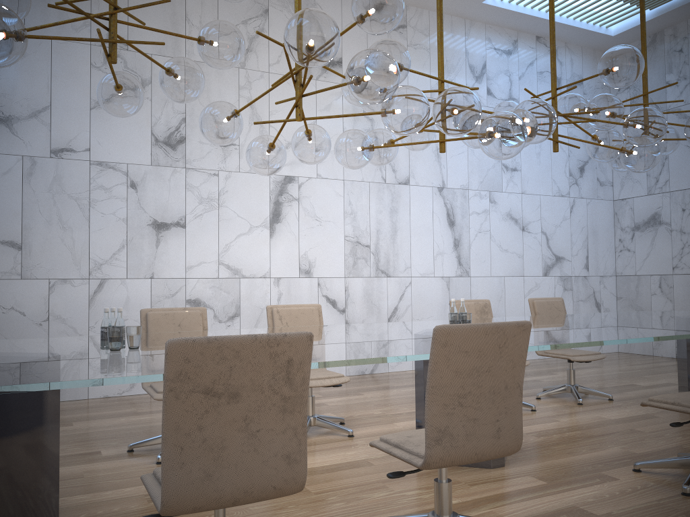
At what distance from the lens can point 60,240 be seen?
6155 mm

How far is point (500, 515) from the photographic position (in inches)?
116

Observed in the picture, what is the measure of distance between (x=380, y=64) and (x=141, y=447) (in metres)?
3.15

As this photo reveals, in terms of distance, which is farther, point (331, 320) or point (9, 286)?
point (331, 320)

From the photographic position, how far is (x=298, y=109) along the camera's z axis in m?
3.59

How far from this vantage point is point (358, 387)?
6722 mm

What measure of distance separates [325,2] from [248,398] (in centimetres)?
682

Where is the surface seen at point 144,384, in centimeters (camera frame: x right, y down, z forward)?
(-146, 92, 436)

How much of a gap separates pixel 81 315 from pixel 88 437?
193cm

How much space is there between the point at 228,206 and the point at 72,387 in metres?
5.06

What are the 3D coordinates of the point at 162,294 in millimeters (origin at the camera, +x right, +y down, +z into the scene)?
(-2010, 398, 6591)

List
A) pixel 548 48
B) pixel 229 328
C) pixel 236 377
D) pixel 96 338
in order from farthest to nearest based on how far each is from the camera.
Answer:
pixel 548 48, pixel 229 328, pixel 96 338, pixel 236 377

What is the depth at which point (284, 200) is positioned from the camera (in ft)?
23.9

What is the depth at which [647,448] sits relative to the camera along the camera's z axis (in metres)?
4.11

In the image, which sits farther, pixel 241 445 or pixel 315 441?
pixel 315 441

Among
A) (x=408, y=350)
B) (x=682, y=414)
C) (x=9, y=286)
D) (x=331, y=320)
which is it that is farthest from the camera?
(x=331, y=320)

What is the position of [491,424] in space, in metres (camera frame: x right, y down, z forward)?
(0.60, 0.68, 2.44)

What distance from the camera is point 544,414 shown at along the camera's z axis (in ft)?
17.2

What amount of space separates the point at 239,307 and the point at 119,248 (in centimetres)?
148

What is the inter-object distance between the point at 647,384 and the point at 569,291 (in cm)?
279

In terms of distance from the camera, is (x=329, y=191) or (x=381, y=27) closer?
(x=381, y=27)

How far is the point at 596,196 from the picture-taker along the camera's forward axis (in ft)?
31.9

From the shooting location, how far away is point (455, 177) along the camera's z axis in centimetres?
846
